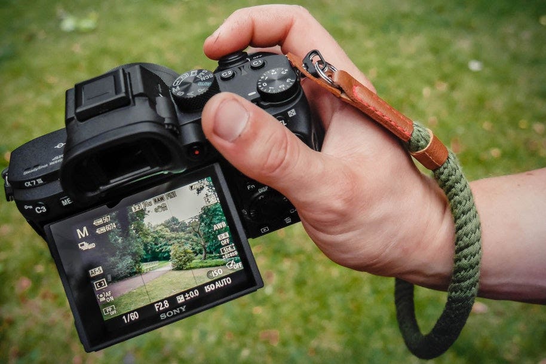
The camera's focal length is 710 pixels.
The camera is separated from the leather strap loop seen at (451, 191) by 28.3cm.
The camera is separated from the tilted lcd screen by 28.2cm.
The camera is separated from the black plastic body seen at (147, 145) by 26.6cm.
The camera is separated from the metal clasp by 28.7cm.
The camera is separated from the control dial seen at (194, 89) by 28.0cm.
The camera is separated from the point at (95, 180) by 27.1cm.
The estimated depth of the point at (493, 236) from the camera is 30.0cm.
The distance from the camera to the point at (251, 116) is 24.5cm.
